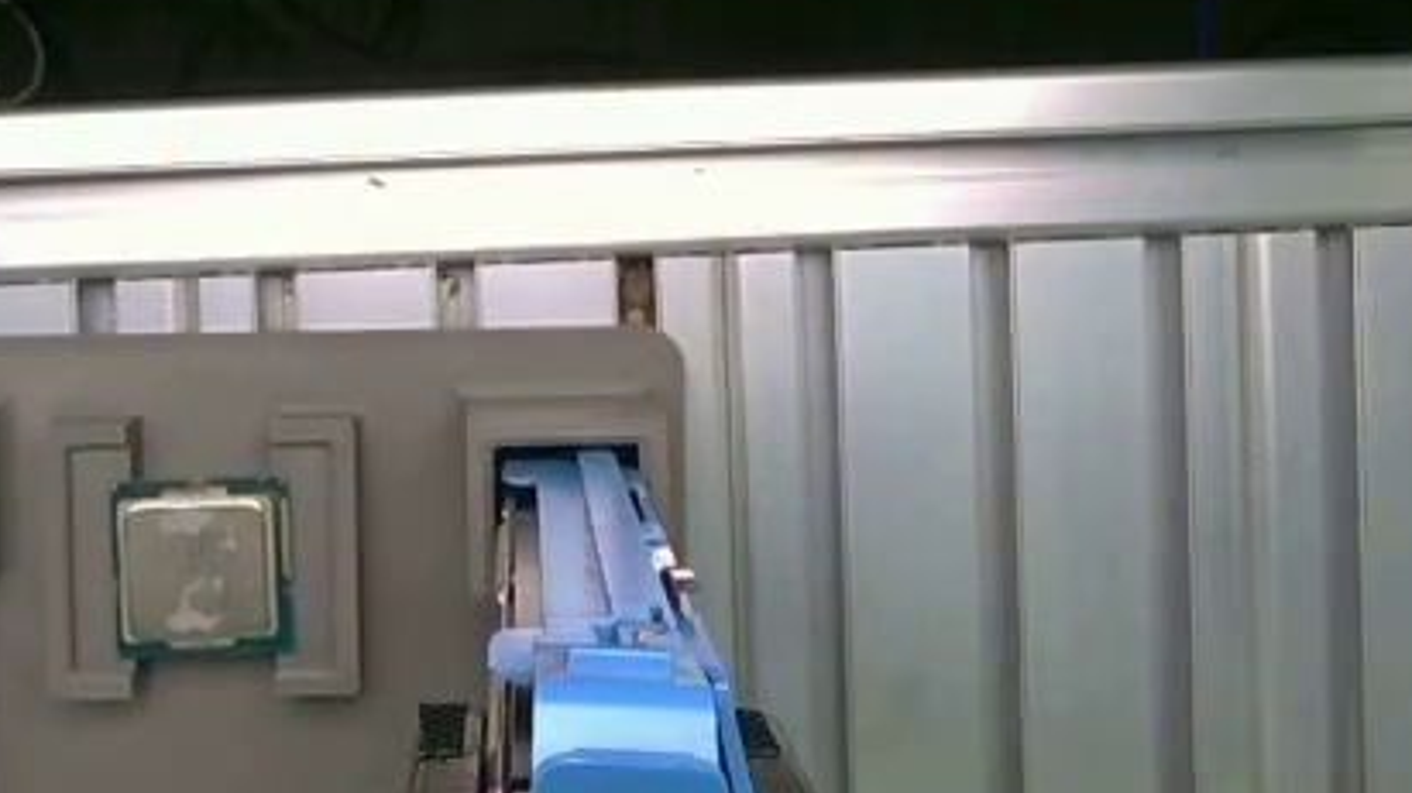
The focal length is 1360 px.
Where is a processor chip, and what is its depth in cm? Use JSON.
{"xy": [204, 585], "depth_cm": 28.4}
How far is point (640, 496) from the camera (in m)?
0.230
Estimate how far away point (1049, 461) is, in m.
0.308
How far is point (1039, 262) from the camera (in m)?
0.307
